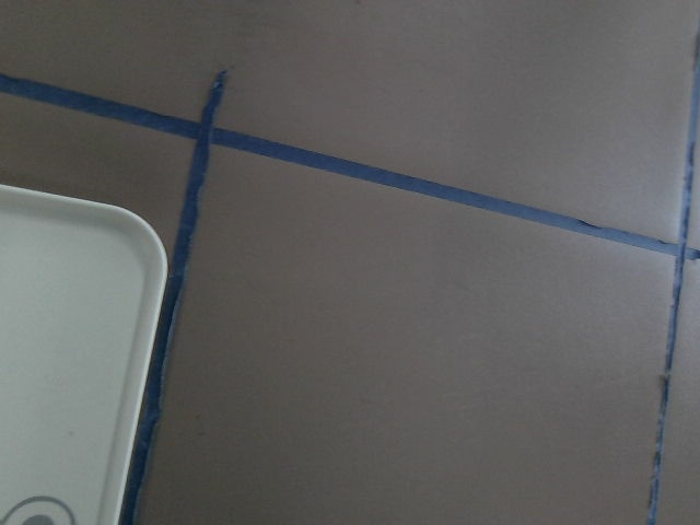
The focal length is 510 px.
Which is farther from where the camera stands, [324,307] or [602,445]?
[602,445]

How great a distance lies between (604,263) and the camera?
0.456m

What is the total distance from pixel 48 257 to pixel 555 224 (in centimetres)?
36.9

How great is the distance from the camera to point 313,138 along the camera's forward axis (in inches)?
13.70

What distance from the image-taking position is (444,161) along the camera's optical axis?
39.1 cm

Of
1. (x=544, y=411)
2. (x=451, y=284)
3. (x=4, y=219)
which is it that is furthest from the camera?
(x=544, y=411)

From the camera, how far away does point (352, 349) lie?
354 mm

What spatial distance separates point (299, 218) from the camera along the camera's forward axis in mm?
342

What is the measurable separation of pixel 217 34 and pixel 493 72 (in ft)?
0.726

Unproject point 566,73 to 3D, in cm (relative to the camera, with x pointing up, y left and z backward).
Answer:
(16.9, -19.0, -44.7)

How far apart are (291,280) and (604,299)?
292mm

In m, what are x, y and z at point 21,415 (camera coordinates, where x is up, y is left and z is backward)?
(-0.080, 0.176, -0.271)

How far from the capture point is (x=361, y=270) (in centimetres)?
35.9

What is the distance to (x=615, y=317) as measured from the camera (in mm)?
460

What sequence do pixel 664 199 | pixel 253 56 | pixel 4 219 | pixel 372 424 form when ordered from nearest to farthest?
1. pixel 4 219
2. pixel 253 56
3. pixel 372 424
4. pixel 664 199

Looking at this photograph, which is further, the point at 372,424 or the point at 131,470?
the point at 372,424

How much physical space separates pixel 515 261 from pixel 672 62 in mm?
285

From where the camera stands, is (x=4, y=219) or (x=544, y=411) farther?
(x=544, y=411)

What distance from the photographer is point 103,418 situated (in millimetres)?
284

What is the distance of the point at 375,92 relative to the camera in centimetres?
37.0

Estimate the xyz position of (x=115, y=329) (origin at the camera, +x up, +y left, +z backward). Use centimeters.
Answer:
(-3.6, 13.3, -28.8)

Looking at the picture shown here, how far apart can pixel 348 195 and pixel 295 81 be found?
0.084m

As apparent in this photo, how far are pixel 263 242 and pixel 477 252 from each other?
0.171m
